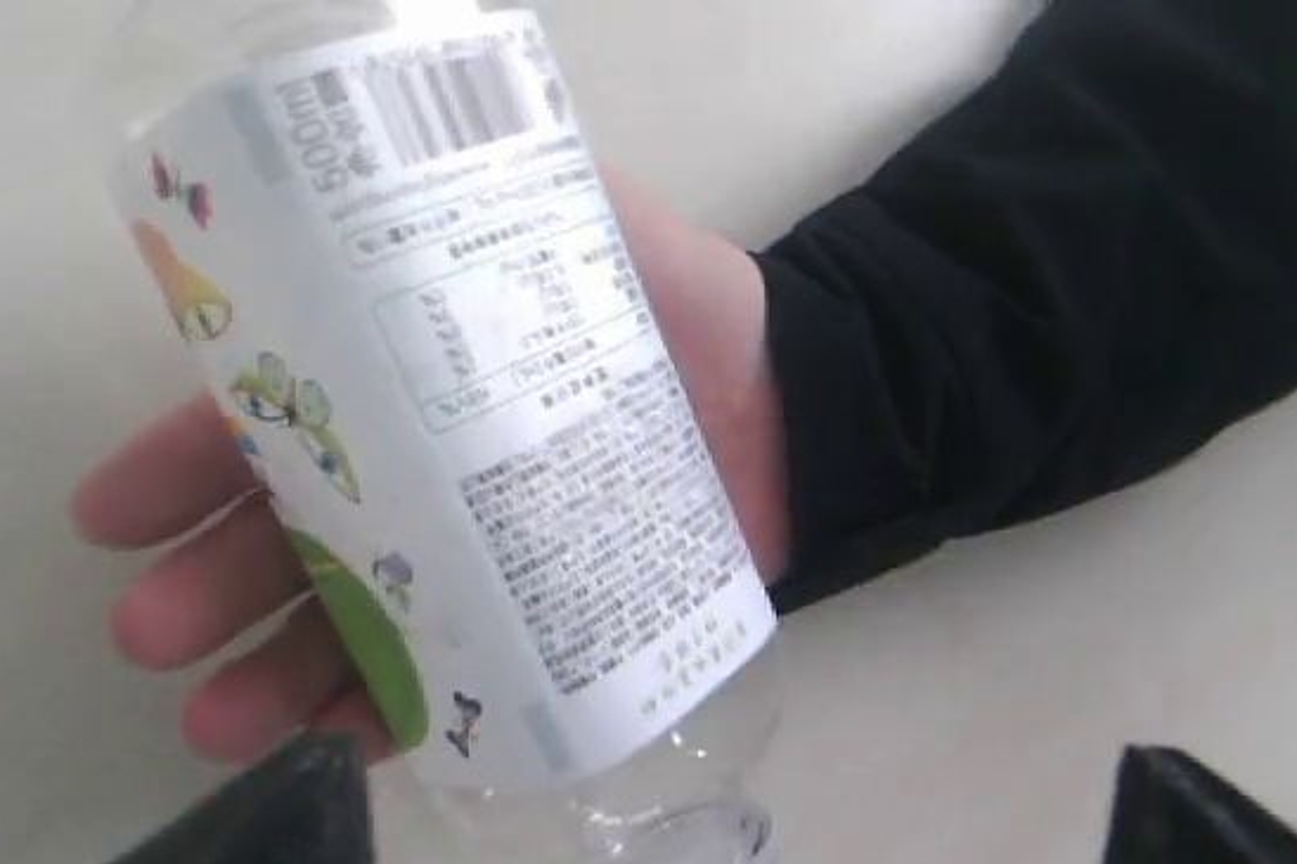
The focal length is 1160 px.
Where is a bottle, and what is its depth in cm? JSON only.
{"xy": [465, 403], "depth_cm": 15.0}
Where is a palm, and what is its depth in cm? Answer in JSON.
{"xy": [701, 356], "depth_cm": 21.8}
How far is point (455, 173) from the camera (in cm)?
14.6
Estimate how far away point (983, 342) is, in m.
0.245
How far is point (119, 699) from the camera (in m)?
0.248
